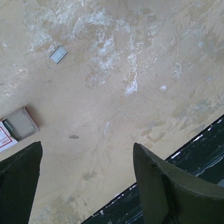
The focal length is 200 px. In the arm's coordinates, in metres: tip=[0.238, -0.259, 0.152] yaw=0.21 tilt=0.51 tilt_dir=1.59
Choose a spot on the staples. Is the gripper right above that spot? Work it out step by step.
Staples: at (58, 54)
Spot straight below the gripper: (80, 97)
Error right in the picture ≈ -0.028 m
Error up in the picture ≈ 0.057 m
Picture right, in the arm's axes = (cos(yaw), sin(yaw)) = (cos(0.21), sin(0.21)) = (0.978, 0.208)
Picture up, in the arm's axes = (-sin(yaw), cos(yaw)) = (-0.208, 0.978)
Move = error right · picture right + error up · picture up = -0.028 · (0.978, 0.208) + 0.057 · (-0.208, 0.978) = (-0.039, 0.050) m
Target = tip + move = (0.238, -0.259) + (-0.039, 0.050) = (0.199, -0.209) m
Distance to move = √((-0.039)² + 0.050²) = 0.063 m
Lined up (within 0.02 m)? 0.063 ≥ 0.02, so no
